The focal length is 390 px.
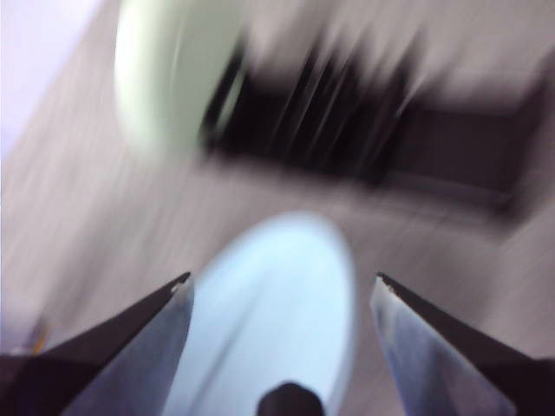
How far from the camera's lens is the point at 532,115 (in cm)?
34.8

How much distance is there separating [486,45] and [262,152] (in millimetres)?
258

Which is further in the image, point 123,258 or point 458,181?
point 123,258

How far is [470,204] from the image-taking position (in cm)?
33.7

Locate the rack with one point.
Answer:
(365, 130)

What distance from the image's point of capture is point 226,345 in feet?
1.255

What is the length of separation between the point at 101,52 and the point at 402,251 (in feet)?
2.248

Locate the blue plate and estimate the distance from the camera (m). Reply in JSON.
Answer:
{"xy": [277, 303], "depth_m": 0.381}

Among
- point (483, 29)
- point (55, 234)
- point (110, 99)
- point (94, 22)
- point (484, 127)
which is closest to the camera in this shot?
point (484, 127)

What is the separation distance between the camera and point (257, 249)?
417 millimetres

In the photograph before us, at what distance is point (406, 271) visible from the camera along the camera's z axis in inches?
13.58

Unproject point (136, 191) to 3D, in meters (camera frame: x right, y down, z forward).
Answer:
(-0.204, -0.022, 0.541)

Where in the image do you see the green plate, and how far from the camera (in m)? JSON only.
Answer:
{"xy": [169, 78], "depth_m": 0.362}

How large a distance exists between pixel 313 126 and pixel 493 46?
204 millimetres

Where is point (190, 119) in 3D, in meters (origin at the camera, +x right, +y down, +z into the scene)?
(-0.098, -0.092, 0.409)

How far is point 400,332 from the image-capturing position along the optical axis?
0.109 meters

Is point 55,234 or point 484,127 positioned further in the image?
point 55,234

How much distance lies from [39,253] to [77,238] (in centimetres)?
7.7

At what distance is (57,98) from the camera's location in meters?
0.747

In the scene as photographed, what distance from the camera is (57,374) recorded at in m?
0.063
